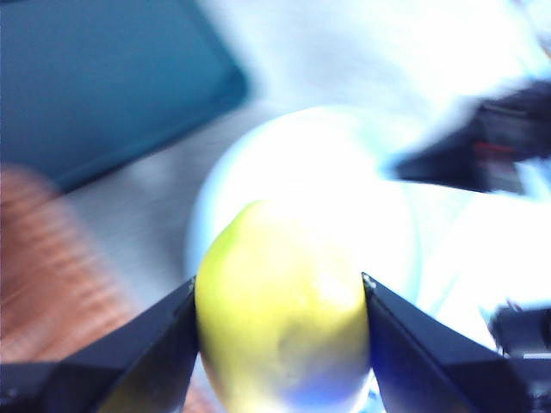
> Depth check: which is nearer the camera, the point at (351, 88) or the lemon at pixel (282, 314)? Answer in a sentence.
The nearer one is the lemon at pixel (282, 314).
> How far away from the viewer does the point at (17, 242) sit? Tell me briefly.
Somewhere near 233 mm.
